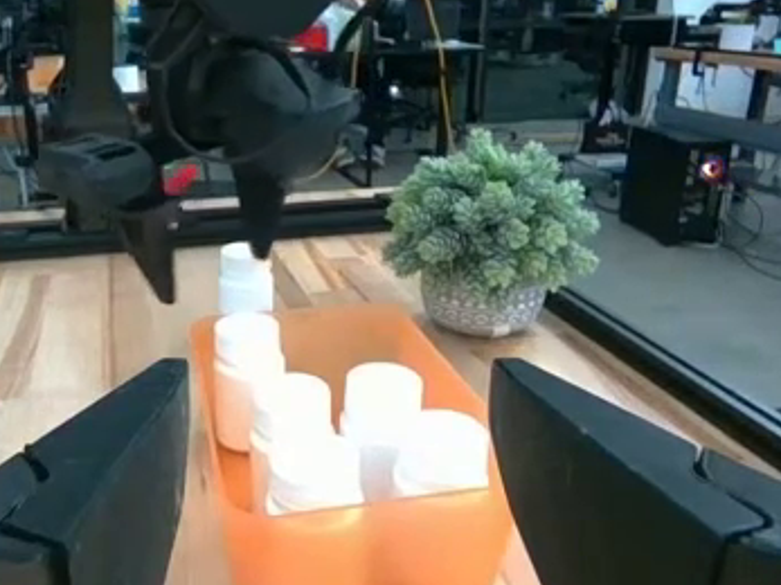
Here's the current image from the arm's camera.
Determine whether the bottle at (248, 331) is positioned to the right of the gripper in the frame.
no
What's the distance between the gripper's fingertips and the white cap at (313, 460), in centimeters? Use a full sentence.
Right now, the white cap at (313, 460) is 20.4 cm from the gripper tips.
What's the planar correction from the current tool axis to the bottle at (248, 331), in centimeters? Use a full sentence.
Aligning the claw with the bottle at (248, 331) in the gripper's frame takes 3.1 cm left and 11.5 cm down.
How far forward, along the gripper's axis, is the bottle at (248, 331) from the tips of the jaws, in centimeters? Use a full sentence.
The remaining forward travel before the fingers are even with the bottle at (248, 331) is 27.1 cm.
